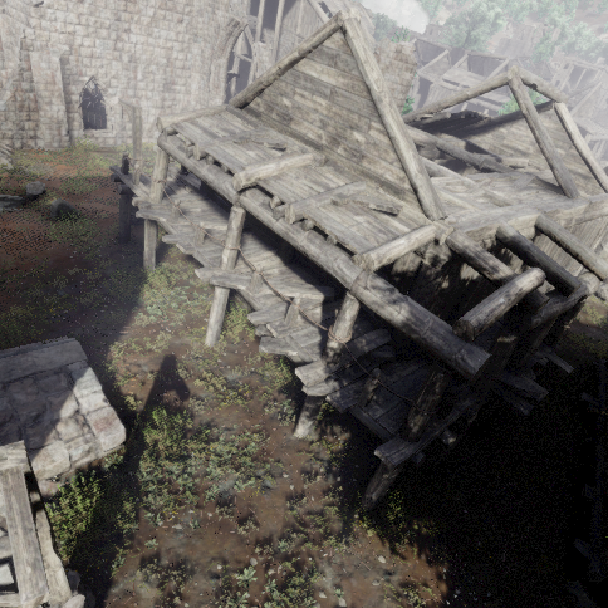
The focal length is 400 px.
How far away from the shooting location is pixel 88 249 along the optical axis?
15819 mm

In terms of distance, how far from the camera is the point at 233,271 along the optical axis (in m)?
11.3

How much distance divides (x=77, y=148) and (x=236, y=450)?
22918mm

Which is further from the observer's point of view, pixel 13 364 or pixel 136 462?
pixel 13 364

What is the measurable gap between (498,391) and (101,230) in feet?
53.7

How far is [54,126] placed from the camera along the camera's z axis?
2362 cm

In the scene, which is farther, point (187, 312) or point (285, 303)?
point (187, 312)

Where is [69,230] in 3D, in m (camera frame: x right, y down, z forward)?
(-9.35, -2.88, 16.21)

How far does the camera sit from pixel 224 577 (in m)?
7.33

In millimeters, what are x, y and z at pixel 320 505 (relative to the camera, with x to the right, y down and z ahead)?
(387, 4668, 8975)

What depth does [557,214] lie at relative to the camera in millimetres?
13038

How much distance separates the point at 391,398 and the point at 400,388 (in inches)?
17.8

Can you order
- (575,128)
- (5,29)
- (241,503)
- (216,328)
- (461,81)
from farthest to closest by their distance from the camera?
1. (461,81)
2. (5,29)
3. (575,128)
4. (216,328)
5. (241,503)

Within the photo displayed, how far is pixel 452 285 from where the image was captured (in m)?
10.5

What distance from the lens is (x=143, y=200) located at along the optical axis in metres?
13.8

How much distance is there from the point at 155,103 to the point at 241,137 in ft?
62.3

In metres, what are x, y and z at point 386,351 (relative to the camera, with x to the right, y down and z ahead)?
(2.04, 1.19, 9.93)

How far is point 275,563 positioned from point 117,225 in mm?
15215

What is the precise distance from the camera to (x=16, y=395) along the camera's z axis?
9.15 meters

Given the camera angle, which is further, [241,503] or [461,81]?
[461,81]

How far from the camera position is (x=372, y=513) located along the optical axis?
8789 mm

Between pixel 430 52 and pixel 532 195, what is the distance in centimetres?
5709

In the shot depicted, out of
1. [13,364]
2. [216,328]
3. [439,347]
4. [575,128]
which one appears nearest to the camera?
[439,347]
